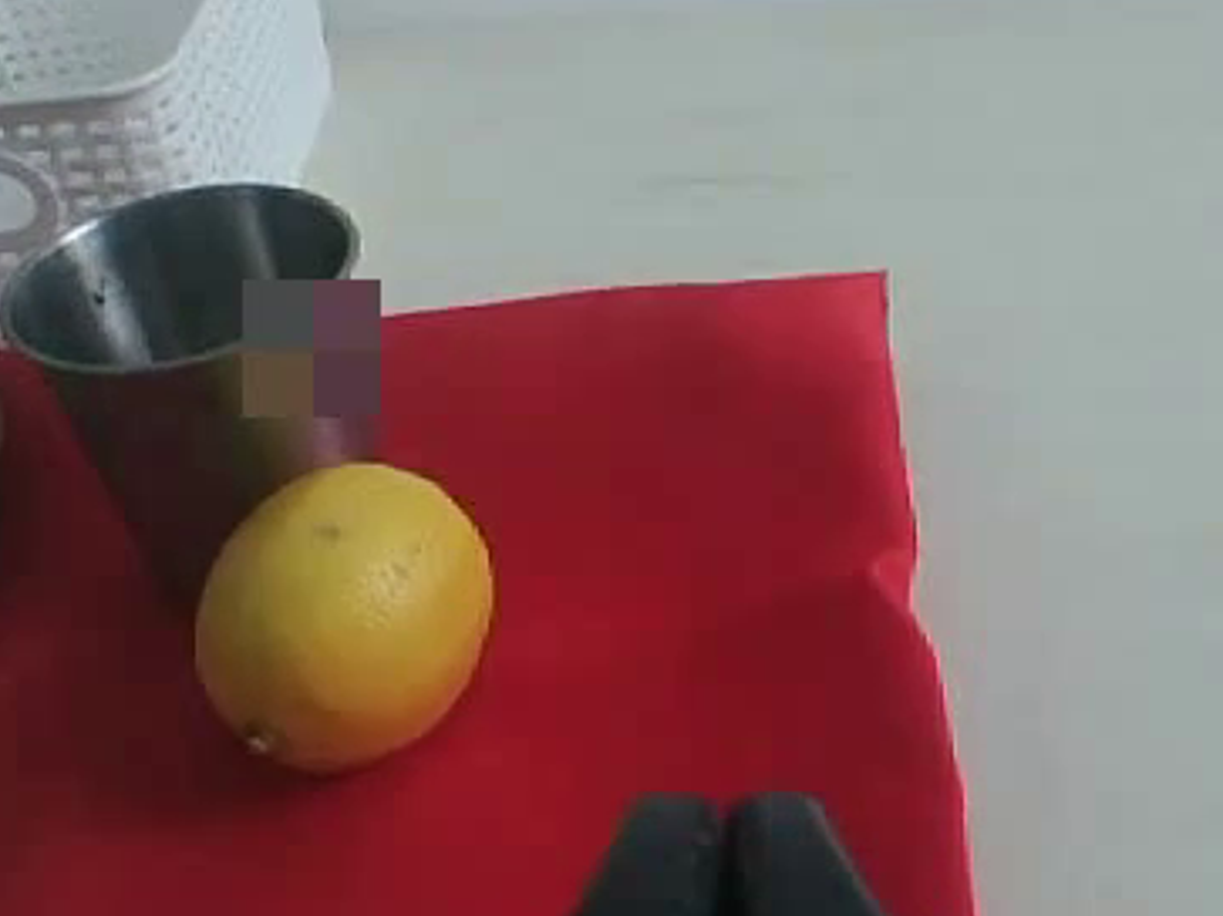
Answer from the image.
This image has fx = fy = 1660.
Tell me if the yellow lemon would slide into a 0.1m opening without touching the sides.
Yes
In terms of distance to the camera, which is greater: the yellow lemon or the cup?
cup
